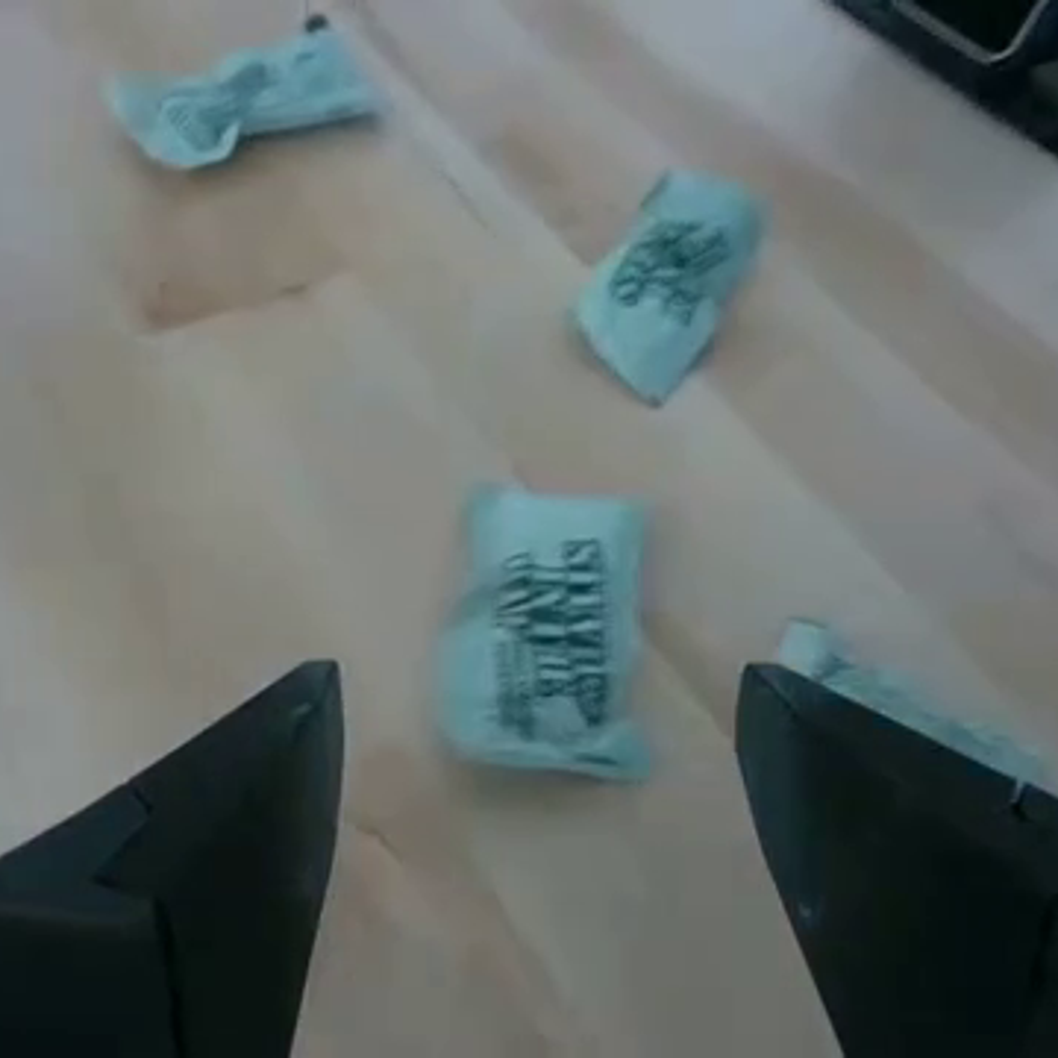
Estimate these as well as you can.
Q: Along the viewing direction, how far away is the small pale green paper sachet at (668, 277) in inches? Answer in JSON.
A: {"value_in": 7.5}
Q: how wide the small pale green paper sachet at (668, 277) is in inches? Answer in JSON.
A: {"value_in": 1.0}
